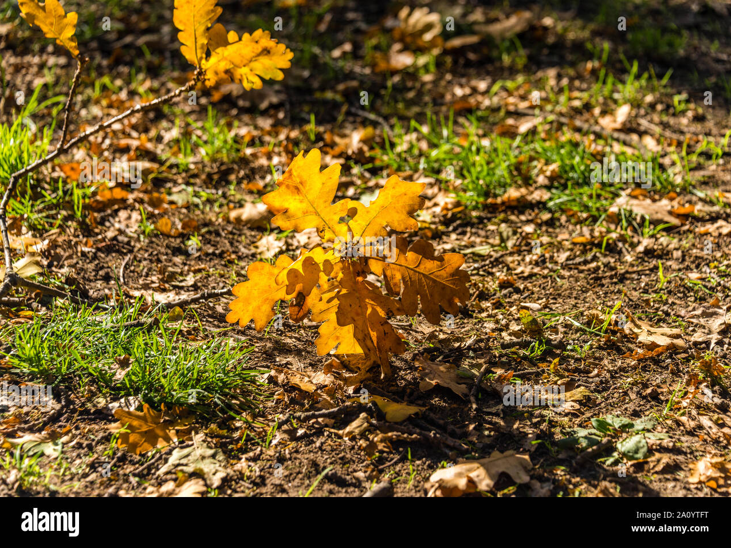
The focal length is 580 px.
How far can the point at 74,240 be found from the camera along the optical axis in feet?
9.85

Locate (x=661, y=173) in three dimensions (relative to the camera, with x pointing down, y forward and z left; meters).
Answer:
(-0.61, 3.54, -1.80)

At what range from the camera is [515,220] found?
340 cm

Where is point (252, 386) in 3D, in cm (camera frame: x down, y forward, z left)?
(43, 223, 43)

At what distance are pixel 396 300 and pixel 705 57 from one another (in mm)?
4041

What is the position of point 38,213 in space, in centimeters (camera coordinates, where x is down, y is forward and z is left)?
(-33, 316, 178)

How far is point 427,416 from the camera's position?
212 centimetres

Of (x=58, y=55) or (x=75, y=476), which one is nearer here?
(x=75, y=476)

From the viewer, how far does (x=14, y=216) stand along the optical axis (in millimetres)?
3014

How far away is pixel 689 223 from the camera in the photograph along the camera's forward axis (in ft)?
10.6

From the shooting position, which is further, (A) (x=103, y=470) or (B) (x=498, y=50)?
(B) (x=498, y=50)

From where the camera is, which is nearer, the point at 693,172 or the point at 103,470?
the point at 103,470

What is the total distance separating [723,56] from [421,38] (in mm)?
2443

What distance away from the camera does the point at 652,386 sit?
88.6 inches

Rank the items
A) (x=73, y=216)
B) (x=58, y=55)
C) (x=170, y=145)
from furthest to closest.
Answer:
(x=58, y=55) > (x=170, y=145) > (x=73, y=216)

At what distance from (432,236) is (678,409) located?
1.57m

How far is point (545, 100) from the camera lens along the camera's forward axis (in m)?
4.38

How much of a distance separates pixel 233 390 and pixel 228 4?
4563 millimetres

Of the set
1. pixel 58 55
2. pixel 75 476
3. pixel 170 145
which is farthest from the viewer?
pixel 58 55

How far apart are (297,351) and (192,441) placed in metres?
0.63

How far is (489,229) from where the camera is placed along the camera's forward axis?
3.35m

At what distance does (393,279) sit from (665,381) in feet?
3.79

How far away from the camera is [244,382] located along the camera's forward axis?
87.2 inches
